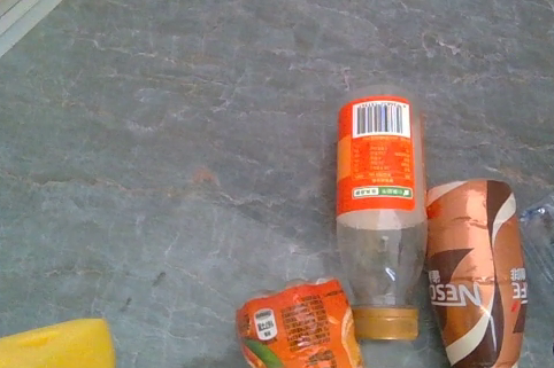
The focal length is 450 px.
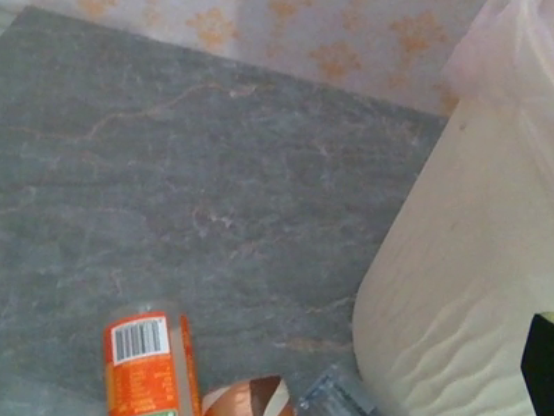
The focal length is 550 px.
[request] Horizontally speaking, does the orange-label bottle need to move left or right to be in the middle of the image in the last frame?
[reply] right
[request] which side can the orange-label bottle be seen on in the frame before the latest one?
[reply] right
